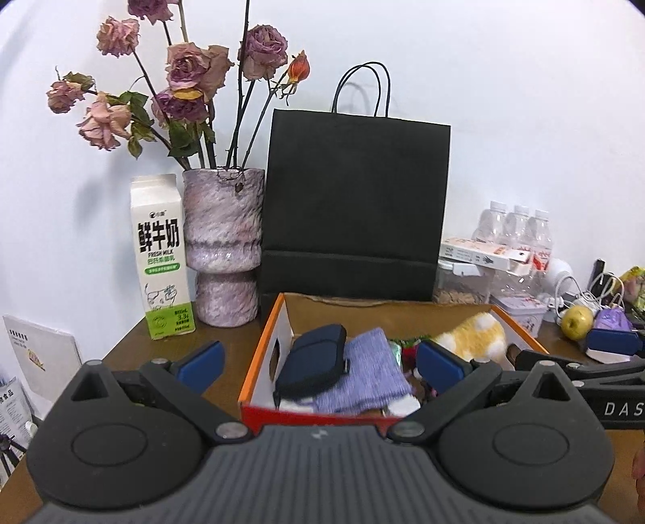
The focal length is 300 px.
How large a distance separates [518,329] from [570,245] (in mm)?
407

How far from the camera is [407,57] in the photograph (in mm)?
428

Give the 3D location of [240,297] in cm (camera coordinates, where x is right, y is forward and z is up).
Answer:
(-12.1, 44.5, -4.4)

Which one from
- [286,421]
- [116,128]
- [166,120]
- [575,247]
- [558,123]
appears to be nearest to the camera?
[286,421]

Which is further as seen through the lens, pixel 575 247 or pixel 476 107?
pixel 575 247

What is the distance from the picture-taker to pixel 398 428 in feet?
0.197

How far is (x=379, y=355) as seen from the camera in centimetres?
30.5

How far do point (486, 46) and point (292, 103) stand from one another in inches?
16.46

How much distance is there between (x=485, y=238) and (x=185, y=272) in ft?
1.699

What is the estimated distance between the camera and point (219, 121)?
46.2 cm

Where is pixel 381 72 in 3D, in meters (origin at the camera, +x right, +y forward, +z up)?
(0.107, 0.440, 0.345)

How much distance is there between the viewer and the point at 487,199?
506 mm

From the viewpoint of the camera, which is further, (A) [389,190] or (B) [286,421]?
(A) [389,190]

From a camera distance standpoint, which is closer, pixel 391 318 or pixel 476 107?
pixel 391 318

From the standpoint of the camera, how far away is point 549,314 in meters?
0.509

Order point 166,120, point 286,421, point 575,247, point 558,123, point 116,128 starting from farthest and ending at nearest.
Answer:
point 575,247 → point 558,123 → point 166,120 → point 116,128 → point 286,421

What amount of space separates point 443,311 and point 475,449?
397 millimetres

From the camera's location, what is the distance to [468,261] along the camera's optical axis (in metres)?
0.424

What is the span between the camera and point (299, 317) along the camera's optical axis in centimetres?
42.3

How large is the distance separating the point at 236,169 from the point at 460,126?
40.3 cm

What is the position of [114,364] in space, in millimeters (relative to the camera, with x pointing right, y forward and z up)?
(-275, 317, -128)

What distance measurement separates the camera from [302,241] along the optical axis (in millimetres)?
415
